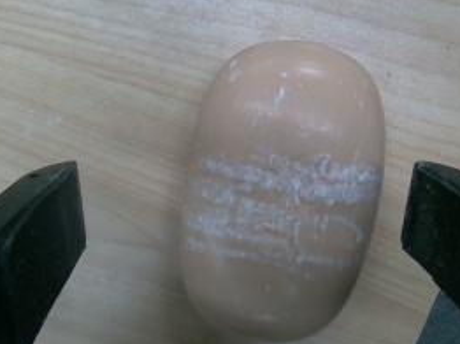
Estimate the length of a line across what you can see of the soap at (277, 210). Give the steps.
Physical size ~ 8.7 cm
Opposite edges: (254, 338), (309, 43)
Size in pixels = sqrt((309 - 254)**2 + (338 - 43)**2) = 300 px
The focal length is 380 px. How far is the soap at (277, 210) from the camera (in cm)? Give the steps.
Distance = focal length * physical size / size in pixels = 380 * 8.7 / 300 = 11.0 cm
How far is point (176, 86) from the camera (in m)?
0.126
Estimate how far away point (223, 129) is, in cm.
10.5
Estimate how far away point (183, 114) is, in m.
0.128
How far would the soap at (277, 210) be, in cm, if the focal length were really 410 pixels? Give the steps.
Distance = focal length * physical size / size in pixels = 410 * 8.7 / 300 = 11.9 cm
